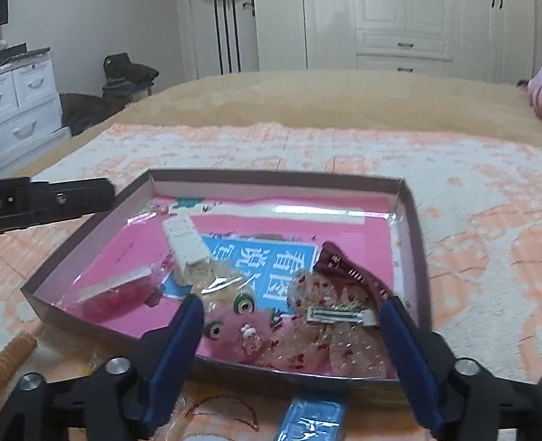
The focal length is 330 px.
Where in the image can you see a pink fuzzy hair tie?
(237, 332)

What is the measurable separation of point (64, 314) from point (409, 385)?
0.218m

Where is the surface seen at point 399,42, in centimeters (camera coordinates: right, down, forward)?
(99.3, -141.1, 214.9)

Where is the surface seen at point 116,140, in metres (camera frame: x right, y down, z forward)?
(-0.351, -0.178, 0.659)

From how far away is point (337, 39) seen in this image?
2265 mm

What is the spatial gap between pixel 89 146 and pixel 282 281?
0.620m

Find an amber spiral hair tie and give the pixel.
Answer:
(5, 361)

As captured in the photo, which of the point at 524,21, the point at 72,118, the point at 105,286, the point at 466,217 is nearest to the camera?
the point at 105,286

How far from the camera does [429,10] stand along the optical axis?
1934mm

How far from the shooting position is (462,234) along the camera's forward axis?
0.276 meters

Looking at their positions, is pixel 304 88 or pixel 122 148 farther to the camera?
pixel 304 88

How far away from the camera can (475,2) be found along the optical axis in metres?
1.760

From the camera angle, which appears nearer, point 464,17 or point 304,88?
point 304,88

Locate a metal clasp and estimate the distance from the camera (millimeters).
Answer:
[336,316], 189 millimeters

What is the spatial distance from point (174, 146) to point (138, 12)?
2602 millimetres

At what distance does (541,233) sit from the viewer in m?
0.259

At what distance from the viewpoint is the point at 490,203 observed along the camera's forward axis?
314 mm

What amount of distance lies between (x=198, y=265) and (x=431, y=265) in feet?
0.622

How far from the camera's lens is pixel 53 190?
133mm

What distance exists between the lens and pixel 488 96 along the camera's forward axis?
0.985 meters

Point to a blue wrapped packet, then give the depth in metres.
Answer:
(309, 436), 0.129 metres
